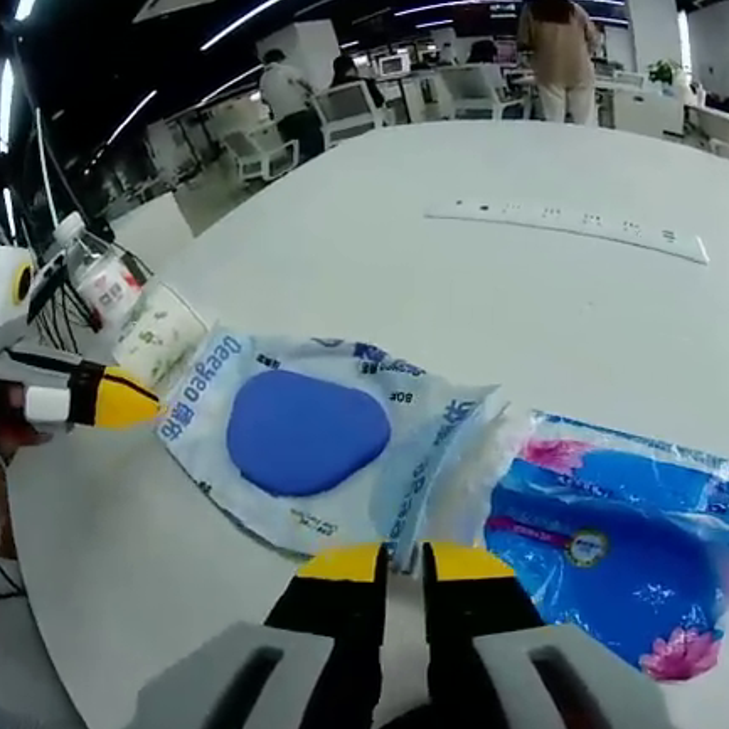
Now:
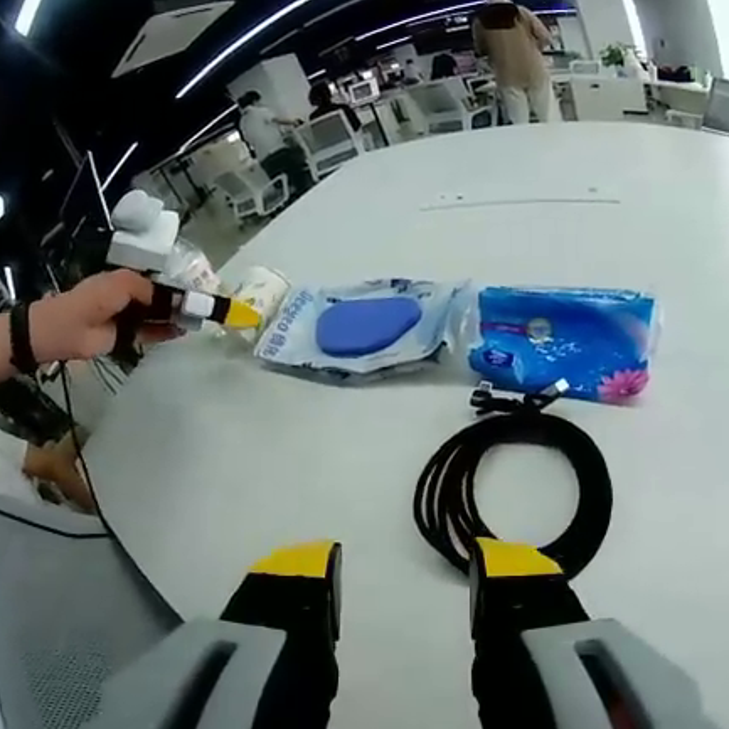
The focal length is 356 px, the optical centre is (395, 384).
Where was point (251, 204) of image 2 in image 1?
[258, 167]
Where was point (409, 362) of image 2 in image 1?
hidden
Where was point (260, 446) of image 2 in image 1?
[148, 584]
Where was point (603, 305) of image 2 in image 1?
[698, 526]
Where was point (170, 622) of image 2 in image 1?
[82, 728]
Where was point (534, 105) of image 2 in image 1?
[573, 106]
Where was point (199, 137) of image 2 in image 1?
[221, 91]
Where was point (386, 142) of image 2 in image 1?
[409, 120]
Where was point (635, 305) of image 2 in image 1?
out of view
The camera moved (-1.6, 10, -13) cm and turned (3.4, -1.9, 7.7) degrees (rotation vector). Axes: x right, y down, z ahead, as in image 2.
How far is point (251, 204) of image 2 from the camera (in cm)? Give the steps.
Same point in image 1: (258, 167)
Lens distortion: too large to triangulate
Estimated depth ≈ 268.1 cm
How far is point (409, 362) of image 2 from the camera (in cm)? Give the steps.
Same point in image 1: hidden, so can't triangulate
Estimated depth ≈ 26.0 cm
